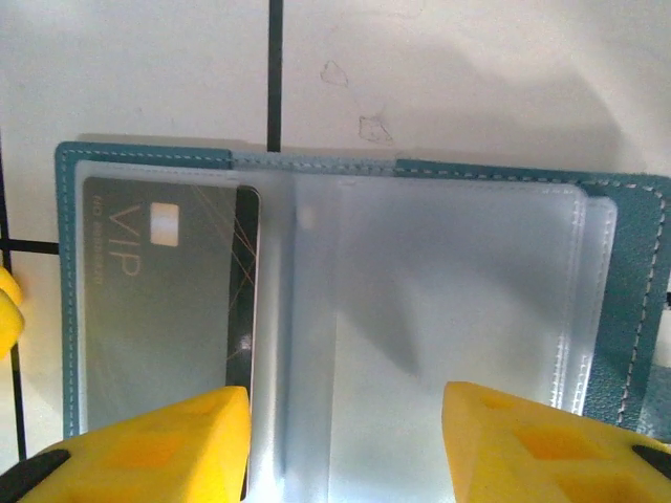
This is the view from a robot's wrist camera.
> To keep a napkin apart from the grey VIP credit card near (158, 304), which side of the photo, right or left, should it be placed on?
right
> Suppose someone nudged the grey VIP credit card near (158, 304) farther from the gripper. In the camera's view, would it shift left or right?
left
